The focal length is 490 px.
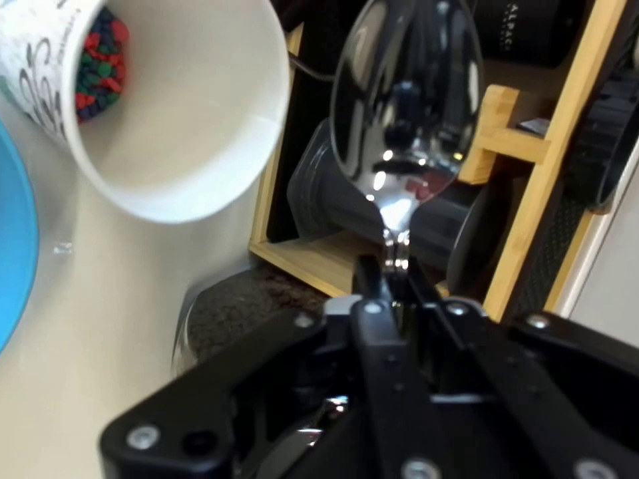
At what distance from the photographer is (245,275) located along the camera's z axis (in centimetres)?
37.3

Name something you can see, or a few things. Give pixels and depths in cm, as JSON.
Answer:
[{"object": "cup", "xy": [180, 166], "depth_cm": 21.1}, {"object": "metal spoon", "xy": [407, 99], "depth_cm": 14.2}]

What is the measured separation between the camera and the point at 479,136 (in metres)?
0.245

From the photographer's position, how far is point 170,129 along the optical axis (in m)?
0.230

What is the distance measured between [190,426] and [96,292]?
0.238m

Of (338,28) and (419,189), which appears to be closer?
(419,189)

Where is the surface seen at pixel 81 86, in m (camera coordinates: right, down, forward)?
(-0.112, -0.072, 0.225)

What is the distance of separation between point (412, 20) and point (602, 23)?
0.131 metres

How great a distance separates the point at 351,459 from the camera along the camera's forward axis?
0.081m

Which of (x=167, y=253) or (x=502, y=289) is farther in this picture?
(x=167, y=253)

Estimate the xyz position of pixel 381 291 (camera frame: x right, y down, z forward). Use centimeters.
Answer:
(1.7, 1.5, 14.1)

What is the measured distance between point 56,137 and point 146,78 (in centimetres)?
9.2

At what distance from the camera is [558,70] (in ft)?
0.904

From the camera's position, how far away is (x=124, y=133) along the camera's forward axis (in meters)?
0.238

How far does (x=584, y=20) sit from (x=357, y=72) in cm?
18.1

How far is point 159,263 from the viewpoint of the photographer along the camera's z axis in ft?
1.064

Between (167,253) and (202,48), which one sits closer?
(202,48)

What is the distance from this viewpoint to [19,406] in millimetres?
283
